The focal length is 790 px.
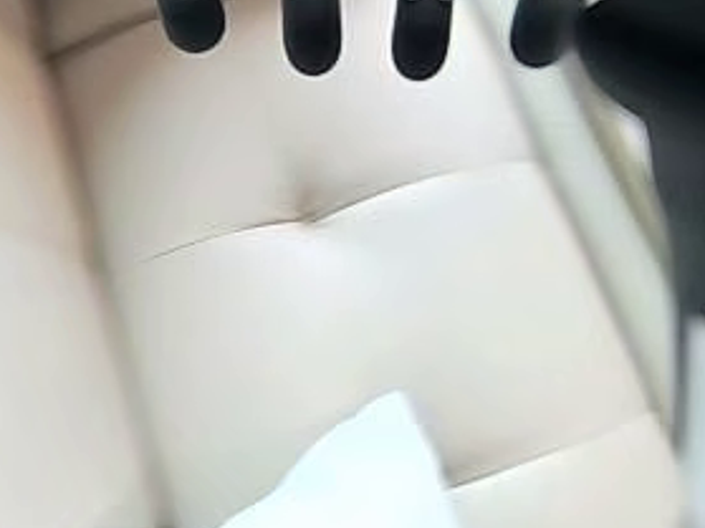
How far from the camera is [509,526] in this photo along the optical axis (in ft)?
1.733

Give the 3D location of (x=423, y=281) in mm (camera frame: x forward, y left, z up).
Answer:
(577, -52, -12)

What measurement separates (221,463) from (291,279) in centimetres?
12.9

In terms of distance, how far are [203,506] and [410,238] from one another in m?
0.227

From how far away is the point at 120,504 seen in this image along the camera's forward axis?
1.675 ft

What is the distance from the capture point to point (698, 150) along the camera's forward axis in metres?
0.059

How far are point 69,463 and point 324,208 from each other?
0.233m

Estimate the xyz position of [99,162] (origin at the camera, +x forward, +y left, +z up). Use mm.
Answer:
(615, 189, 78)

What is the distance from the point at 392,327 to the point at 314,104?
0.619 feet

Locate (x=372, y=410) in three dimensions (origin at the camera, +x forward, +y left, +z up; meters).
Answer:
(0.545, -0.015, -0.098)

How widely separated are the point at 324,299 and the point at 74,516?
198 mm

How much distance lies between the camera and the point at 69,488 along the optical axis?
485 millimetres

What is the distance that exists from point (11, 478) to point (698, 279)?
45.6 centimetres

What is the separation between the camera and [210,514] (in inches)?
21.32

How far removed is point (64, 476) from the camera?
1.591ft

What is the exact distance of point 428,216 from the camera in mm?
596

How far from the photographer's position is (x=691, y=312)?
0.071 meters

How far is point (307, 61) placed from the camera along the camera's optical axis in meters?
0.189
